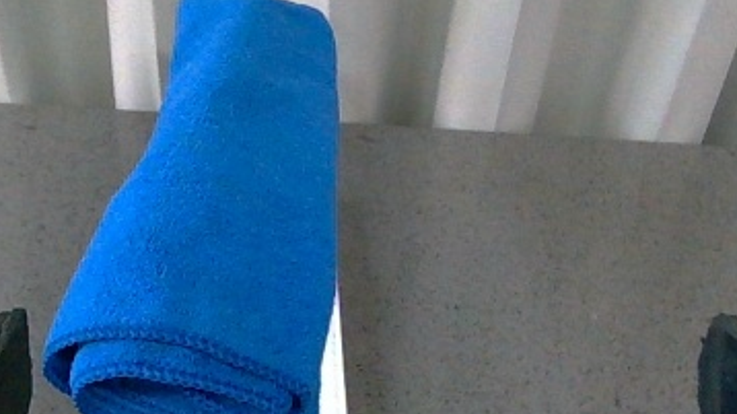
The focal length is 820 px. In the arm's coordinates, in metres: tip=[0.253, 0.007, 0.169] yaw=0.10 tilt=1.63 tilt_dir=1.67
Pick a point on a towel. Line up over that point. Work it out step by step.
Towel: at (211, 215)
Going straight down, the gripper lands: below the image
Offset right in the image ≈ -0.034 m
Offset up in the image ≈ 0.207 m
Image right, in the arm's axes = (cos(yaw), sin(yaw)) = (cos(0.10), sin(0.10)) = (0.995, 0.100)
Image up, in the arm's axes = (-sin(yaw), cos(yaw)) = (-0.100, 0.995)
Move = offset right × image right + offset up × image up = -0.034 × (0.995, 0.100) + 0.207 × (-0.100, 0.995) = (-0.055, 0.203) m
Goal = tip + move = (0.253, 0.007) + (-0.055, 0.203) = (0.198, 0.210) m
Distance to move = √((-0.055)² + 0.203²) = 0.210 m
Lined up to begin with (within 0.02 m)? 0.210 ≥ 0.02, so no
